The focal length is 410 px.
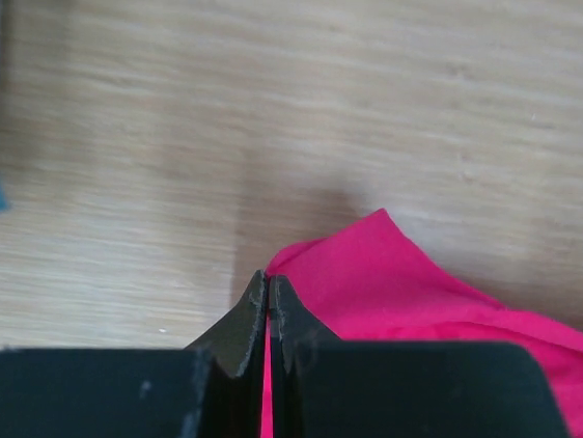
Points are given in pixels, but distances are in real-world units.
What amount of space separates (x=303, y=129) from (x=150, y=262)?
158 millimetres

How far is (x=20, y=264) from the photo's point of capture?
30.6cm

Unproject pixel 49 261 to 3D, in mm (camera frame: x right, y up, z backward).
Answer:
(-188, -33, -308)

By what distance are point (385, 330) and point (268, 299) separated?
0.535 feet

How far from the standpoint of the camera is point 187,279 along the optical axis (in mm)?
321

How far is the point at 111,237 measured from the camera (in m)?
0.311

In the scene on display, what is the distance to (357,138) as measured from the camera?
12.70 inches

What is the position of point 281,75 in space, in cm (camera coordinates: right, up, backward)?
(-0.8, 10.9, -31.1)

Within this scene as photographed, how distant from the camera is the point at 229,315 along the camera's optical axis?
9.8cm

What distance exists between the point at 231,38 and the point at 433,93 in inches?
6.34

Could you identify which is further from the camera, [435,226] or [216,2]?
[435,226]

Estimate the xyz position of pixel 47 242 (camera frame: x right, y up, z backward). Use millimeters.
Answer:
(-188, -18, -306)

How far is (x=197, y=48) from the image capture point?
30.3cm

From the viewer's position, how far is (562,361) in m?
0.324

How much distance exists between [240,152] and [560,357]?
0.300 metres

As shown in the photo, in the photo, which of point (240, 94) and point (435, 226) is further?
point (435, 226)

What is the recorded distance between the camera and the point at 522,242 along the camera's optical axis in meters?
0.347

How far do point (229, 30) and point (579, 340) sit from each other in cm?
34.8

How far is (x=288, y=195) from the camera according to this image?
0.322m

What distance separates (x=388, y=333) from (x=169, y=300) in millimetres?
171
